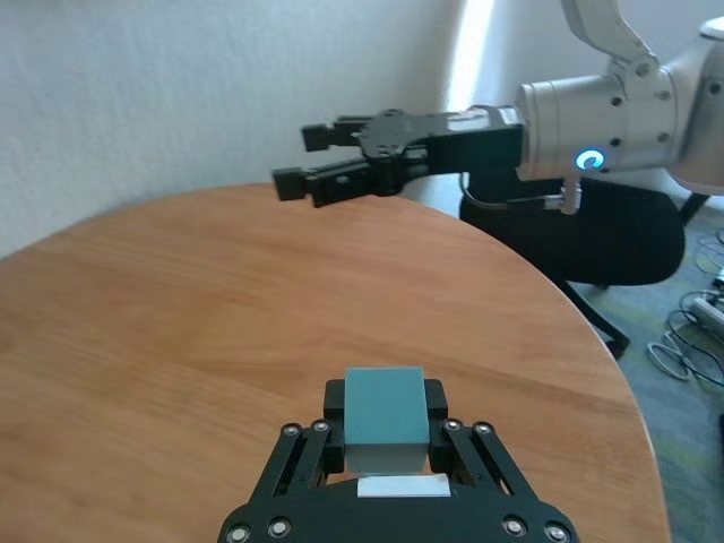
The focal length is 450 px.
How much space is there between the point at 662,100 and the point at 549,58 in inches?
37.32

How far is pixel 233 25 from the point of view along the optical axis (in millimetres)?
574

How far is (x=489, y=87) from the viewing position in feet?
3.502

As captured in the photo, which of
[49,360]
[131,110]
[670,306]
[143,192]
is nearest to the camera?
[49,360]

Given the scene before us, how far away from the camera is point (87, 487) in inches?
10.65

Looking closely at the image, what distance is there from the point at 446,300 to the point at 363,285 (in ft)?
0.252

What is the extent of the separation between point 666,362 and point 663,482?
393mm

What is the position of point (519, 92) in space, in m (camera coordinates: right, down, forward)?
(0.096, -0.108, 0.260)

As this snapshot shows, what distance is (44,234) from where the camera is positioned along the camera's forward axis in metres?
0.471

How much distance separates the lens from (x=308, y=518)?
0.328 feet

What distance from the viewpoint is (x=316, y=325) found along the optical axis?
0.377 m

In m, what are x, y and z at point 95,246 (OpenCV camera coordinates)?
(-0.273, -0.032, 0.461)

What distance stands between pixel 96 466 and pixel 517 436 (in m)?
0.276

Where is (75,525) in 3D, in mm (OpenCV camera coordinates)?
(-162, 144, 254)

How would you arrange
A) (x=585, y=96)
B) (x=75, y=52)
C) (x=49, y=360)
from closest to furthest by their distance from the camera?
1. (x=585, y=96)
2. (x=49, y=360)
3. (x=75, y=52)

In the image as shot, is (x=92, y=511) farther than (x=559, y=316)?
No

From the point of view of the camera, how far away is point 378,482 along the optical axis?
4.41 inches

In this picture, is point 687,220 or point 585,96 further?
point 687,220

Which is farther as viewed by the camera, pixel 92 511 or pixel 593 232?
pixel 593 232

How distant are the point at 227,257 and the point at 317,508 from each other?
37.4 cm

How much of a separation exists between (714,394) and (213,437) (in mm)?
1389

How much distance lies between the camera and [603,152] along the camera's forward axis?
0.806ft

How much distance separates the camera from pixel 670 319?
138.8 cm
